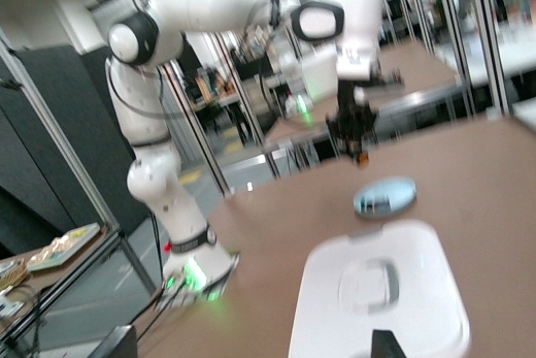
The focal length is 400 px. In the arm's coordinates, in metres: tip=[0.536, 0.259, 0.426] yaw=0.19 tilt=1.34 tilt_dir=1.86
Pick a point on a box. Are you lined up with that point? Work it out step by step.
Box: at (380, 305)
Going straight down, the gripper lands: below the picture
Offset right in the picture ~ 0.051 m
Offset up in the picture ~ 0.330 m
Picture right, in the arm's axes = (cos(yaw), sin(yaw)) = (cos(0.19), sin(0.19)) = (0.982, 0.189)
Picture up, in the arm's axes = (-sin(yaw), cos(yaw)) = (-0.189, 0.982)
Move = offset right * picture right + offset up * picture up = 0.051 * (0.982, 0.189) + 0.330 * (-0.189, 0.982) = (-0.012, 0.334) m
New position = tip + move = (0.536, 0.259) + (-0.012, 0.334) = (0.524, 0.593) m
Distance to move = sqrt((-0.012)**2 + 0.334**2) = 0.334 m
Lined up (within 0.02 m)? 0.334 >= 0.02, so no
